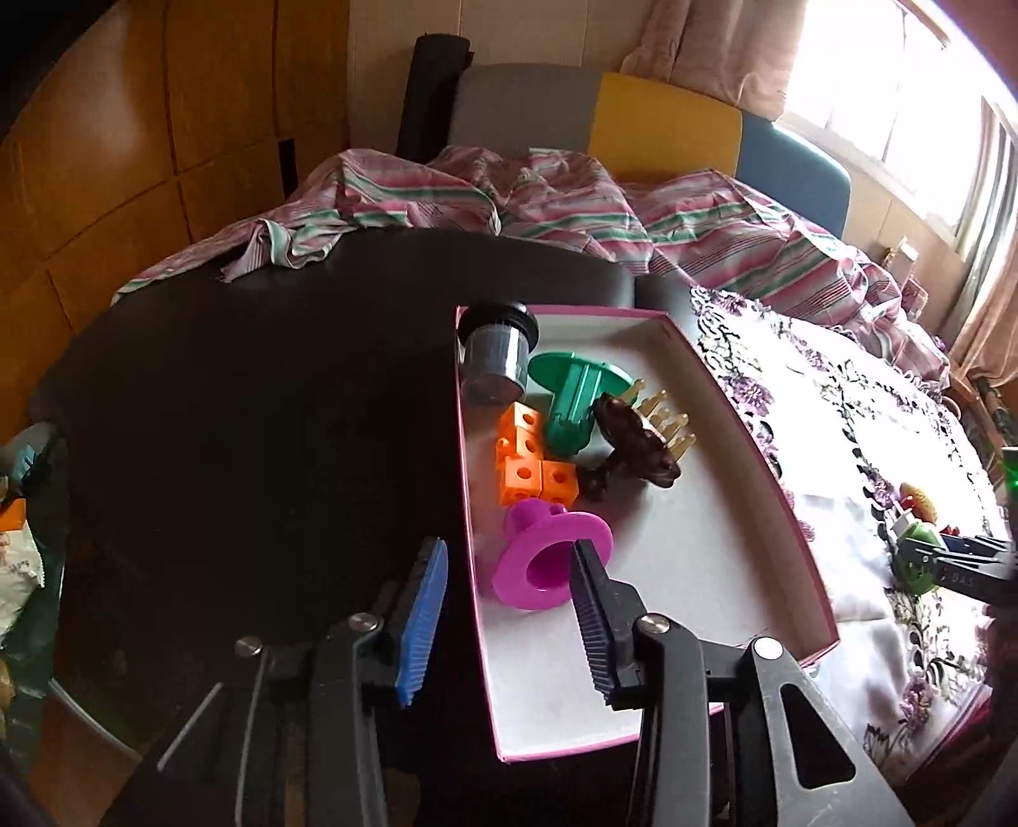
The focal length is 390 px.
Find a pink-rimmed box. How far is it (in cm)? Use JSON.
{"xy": [732, 509], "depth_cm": 22.2}
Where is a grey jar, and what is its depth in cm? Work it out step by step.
Pixel: (497, 357)
Endpoints: (464, 354), (530, 354)
Apparent span = 530 - 464 = 66 px
Actual span: about 4.3 cm
Depth = focal length * actual span / apparent span = 390 * 4.3 / 66 = 25.4 cm
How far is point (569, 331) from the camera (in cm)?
31.8
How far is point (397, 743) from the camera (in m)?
0.137
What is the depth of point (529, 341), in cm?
26.8
